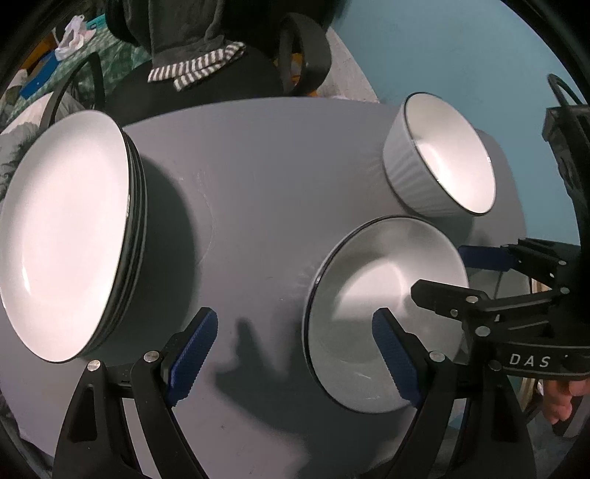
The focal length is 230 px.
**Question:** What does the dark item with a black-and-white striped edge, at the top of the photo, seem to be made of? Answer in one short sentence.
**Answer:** It seems to be made of fabric.

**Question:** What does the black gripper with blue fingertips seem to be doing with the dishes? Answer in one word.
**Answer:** Grasping

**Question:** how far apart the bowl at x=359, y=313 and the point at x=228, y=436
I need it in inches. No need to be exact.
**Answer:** About 6 inches, straight-line.

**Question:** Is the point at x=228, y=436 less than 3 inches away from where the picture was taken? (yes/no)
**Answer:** No

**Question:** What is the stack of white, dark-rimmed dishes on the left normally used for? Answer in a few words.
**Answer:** Serving food

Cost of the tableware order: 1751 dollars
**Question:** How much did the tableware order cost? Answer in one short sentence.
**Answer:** The tableware order cost 1751 dollars.

